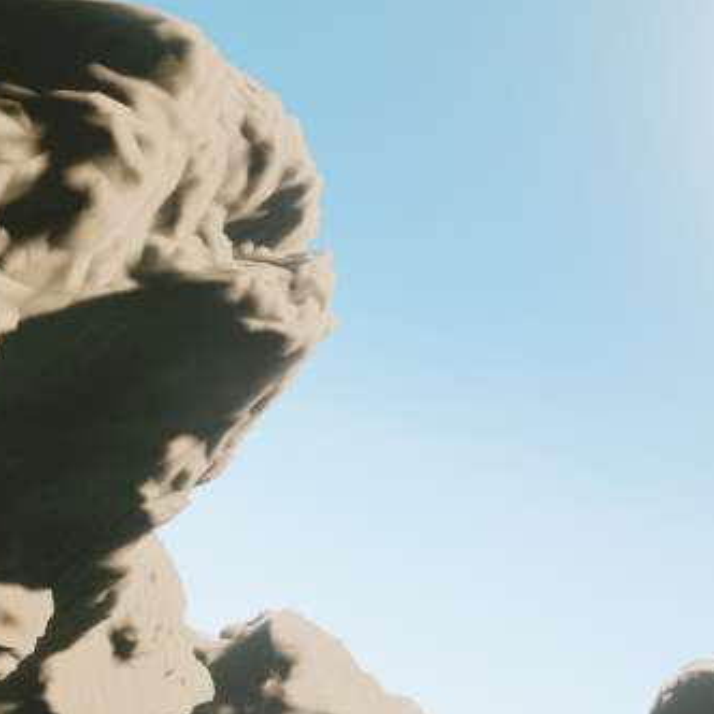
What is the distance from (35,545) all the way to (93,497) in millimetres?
3424

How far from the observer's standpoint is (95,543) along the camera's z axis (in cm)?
3821

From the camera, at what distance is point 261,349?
36.5 metres

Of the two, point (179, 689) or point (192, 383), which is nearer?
point (192, 383)

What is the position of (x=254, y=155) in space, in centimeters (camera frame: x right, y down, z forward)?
(-525, -1064, 3515)

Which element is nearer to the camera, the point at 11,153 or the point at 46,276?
the point at 11,153

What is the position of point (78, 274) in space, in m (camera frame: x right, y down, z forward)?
(-10.95, -3.47, 27.47)

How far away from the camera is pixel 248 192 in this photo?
36117 millimetres

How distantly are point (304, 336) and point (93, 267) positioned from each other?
12688 mm

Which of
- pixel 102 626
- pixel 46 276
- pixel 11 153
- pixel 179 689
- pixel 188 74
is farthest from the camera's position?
pixel 179 689

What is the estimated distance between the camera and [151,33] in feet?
90.8

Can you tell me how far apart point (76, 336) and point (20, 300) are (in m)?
4.91

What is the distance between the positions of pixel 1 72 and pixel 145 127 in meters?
5.10

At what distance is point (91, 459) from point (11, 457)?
351cm

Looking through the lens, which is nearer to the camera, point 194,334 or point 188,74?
point 188,74

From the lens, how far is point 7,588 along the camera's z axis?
112ft

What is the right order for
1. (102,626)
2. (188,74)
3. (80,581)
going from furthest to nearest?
(102,626), (80,581), (188,74)

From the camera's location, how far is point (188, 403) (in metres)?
37.4

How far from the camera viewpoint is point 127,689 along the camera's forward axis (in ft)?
147

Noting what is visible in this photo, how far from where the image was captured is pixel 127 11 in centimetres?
2740

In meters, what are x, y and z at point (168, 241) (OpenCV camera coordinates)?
(-8.58, -5.49, 31.60)

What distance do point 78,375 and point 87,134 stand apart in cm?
1194

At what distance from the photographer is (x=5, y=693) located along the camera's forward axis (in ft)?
131
